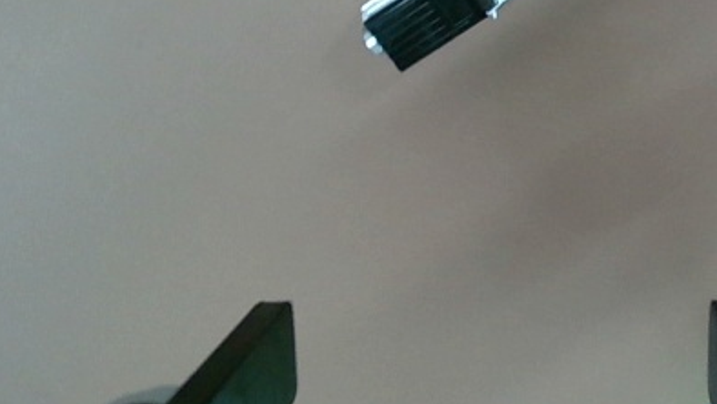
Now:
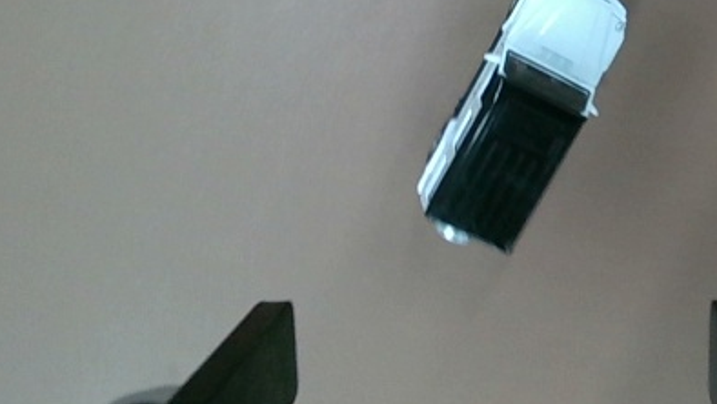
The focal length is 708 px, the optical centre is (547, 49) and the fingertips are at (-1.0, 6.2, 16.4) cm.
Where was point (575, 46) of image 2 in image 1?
out of view
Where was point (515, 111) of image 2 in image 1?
out of view
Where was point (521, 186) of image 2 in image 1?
[429, 36]
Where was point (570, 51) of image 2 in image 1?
out of view
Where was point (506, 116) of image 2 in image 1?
out of view
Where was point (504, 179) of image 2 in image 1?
[421, 26]
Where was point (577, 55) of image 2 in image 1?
out of view
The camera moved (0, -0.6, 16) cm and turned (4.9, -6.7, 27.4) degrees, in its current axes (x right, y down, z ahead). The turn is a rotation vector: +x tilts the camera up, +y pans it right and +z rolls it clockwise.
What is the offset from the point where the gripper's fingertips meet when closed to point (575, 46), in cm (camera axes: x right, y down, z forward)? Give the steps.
Match in image 1: out of view, so can't triangulate
Depth by eye: about 31.0 cm
Right of the camera = (x - centre x) * depth / focal length = (575 - 547) * 31.0 / 708 = 1.2 cm
Down from the camera = (y - centre y) * depth / focal length = (46 - 49) * 31.0 / 708 = -0.1 cm
From the fingertips = (right, down, depth) - fingertips = (1.2, -0.1, 31.0) - (-1.0, 6.2, 16.4) = (2.2, -6.3, 14.6) cm
Between the fingers? no
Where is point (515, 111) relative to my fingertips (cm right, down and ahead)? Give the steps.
Match in image 1: out of view, so can't triangulate
Depth by eye: about 29.3 cm
Right of the camera = (x - centre x) * depth / focal length = (515 - 547) * 29.3 / 708 = -1.3 cm
Down from the camera = (y - centre y) * depth / focal length = (111 - 49) * 29.3 / 708 = 2.6 cm
From the fingertips = (right, down, depth) - fingertips = (-1.3, 2.6, 29.3) - (-1.0, 6.2, 16.4) = (-0.3, -3.6, 12.9) cm
Between the fingers? no
